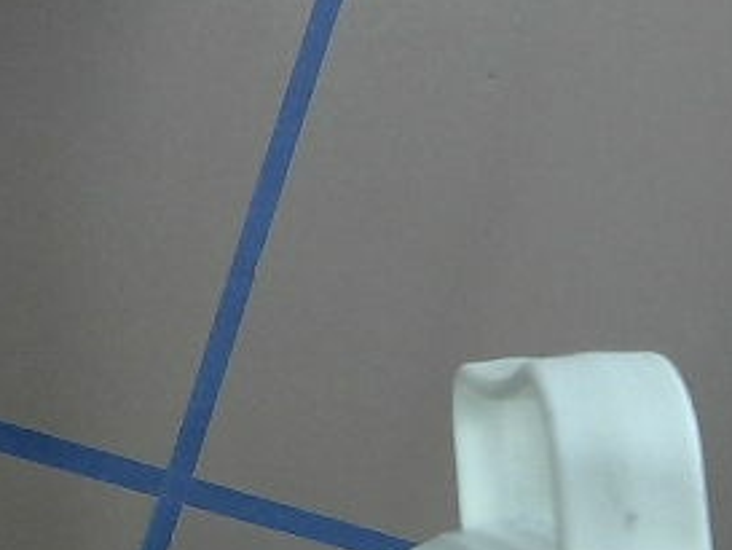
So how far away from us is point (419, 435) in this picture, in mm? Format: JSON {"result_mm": 481}
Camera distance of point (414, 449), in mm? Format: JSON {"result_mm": 480}
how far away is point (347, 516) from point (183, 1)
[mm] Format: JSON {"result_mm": 198}
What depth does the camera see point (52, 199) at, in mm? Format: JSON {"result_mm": 415}
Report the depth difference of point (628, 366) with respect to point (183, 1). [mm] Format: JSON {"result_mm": -240}
